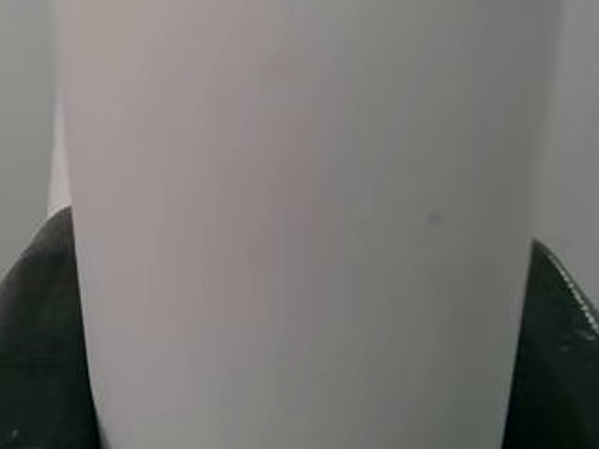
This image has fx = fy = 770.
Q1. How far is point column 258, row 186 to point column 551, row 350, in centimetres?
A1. 3.0 centimetres.

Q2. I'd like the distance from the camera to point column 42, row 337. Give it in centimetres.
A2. 6.3 centimetres.

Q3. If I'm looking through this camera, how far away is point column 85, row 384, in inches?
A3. 2.4 inches.

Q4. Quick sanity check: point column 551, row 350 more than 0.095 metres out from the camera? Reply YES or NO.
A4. NO.

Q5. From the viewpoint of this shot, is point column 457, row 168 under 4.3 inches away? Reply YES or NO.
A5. YES.

